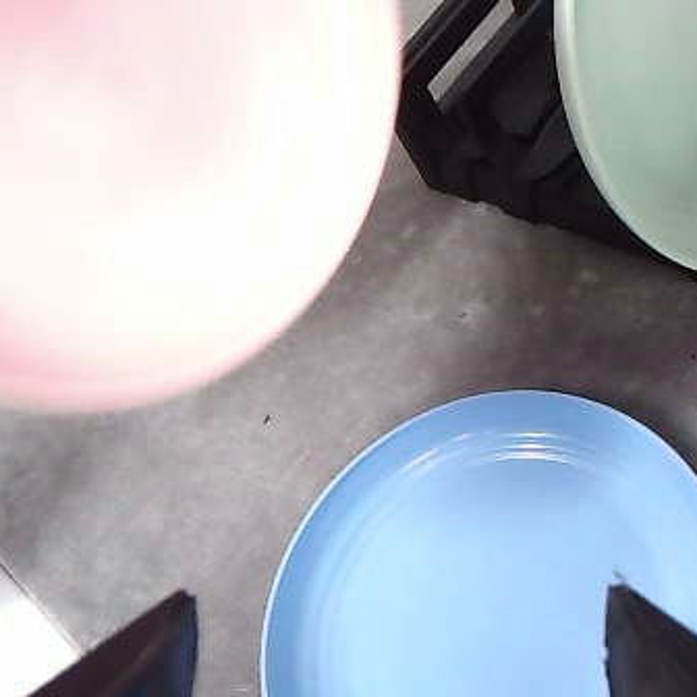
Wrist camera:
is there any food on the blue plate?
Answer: no, there's no food on the part of it that shows.
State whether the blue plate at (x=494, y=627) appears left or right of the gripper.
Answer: right
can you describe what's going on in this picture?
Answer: a few round, plate-like dishes in pink, blue and green are seen from above a mottled grey surface, with the pink one looking washed out by bright light. a black rack-like object sits by the green one at the top right. the dark tips of a gripper poke in at the bottom corners.
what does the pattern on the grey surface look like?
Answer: mottled, cloudy grey patches
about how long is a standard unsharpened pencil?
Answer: it's about 19 centimetres long, or roughly seven and a half inches.
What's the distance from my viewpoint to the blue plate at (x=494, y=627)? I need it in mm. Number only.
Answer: 382
